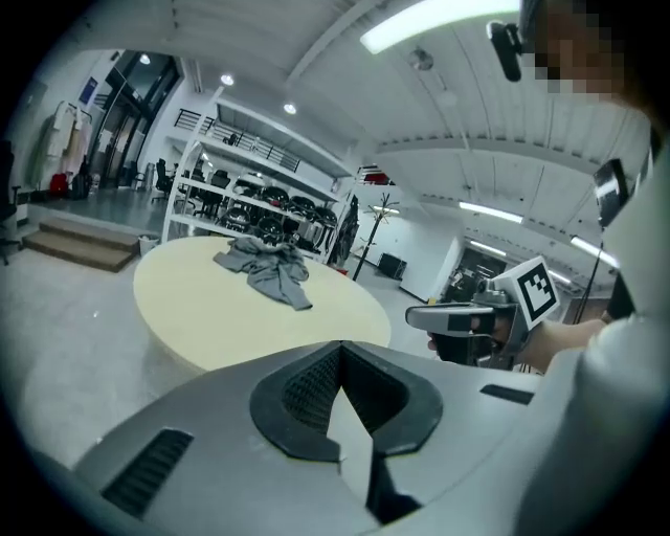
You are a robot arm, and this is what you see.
depth from camera for the spot at (334, 327)
Use cm. Tell me briefly.
Depth: 43 cm.
Is the spot at (204, 260) nearer the camera than the spot at (448, 163), or is it the reverse? Tell me briefly.
The spot at (204, 260) is closer.
When you look at this photo, can you tell me which of the two, the spot at (216, 239) or the spot at (300, 142), is positioned farther away from the camera that took it? Tell me briefly.
The spot at (300, 142), by depth.
So how far away from us is the spot at (333, 237) in this picture? Use cm. Tell me briefly.
It's roughly 216 cm from the lens.
How far is the spot at (446, 253) from me, looking through this camera? Use cm. Tell me briefly.
About 409 cm.
